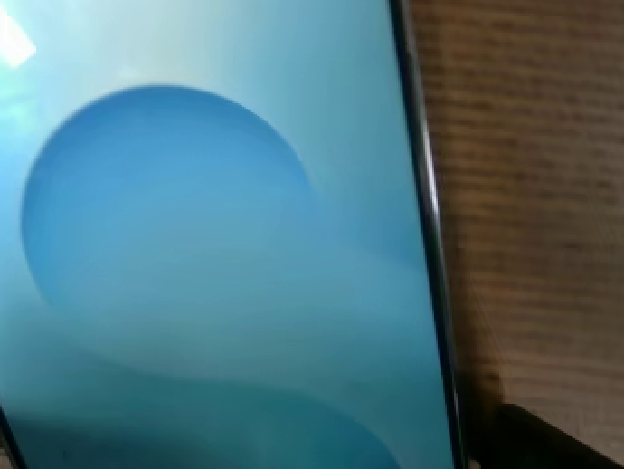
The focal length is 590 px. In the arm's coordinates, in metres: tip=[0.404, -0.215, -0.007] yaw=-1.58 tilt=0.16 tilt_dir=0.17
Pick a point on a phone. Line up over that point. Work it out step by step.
Phone: pixel (127, 62)
Going straight down, the gripper lands at: (234, 435)
Gap right in the picture ≈ -0.015 m
Gap up in the picture ≈ 0.058 m
Picture right, in the arm's axes = (cos(yaw), sin(yaw)) = (cos(-1.58), sin(-1.58)) = (-0.009, -1.000)
Picture up, in the arm's axes = (-sin(yaw), cos(yaw)) = (1.000, -0.009)
Move = gap right × picture right + gap up × picture up = -0.015 × (-0.009, -1.000) + 0.058 × (1.000, -0.009) = (0.058, 0.014) m
Target = tip + move = (0.404, -0.215) + (0.058, 0.014) = (0.462, -0.201) m
Distance to move = √(0.058² + 0.014²) = 0.060 m
Lined up to begin with (within 0.02 m)? 0.060 ≥ 0.02, so no
